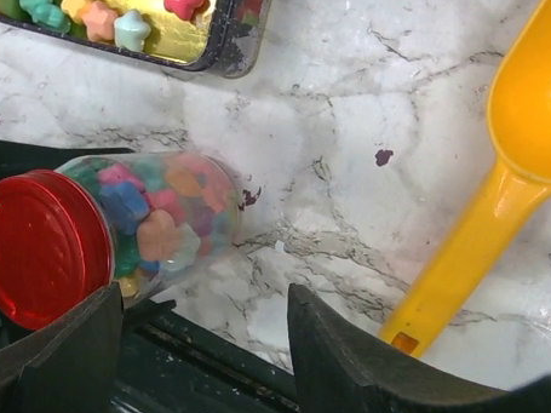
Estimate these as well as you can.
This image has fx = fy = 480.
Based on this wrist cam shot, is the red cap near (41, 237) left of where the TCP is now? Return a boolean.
True
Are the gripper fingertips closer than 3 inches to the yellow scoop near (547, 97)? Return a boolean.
False
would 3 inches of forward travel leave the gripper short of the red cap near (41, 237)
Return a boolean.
False
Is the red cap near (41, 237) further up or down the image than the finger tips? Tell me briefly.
The red cap near (41, 237) is further up in the image.
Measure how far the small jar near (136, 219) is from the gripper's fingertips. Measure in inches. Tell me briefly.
Estimated at 2.5 inches.
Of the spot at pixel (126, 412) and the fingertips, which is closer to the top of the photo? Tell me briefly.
The fingertips are closer to the top edge than the spot at pixel (126, 412).
